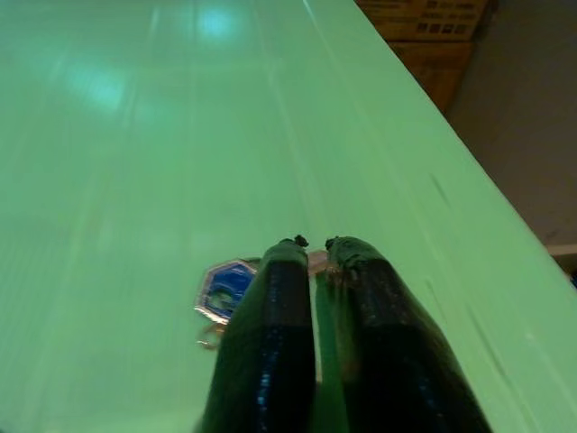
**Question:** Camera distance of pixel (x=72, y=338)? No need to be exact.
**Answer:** 10 cm

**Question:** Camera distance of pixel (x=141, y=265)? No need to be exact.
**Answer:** 12 cm

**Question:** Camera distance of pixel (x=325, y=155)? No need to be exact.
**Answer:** 16 cm

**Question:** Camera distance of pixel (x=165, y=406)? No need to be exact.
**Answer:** 9 cm

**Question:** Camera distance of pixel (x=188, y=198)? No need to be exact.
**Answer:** 14 cm

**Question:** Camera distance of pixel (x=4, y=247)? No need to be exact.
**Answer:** 12 cm

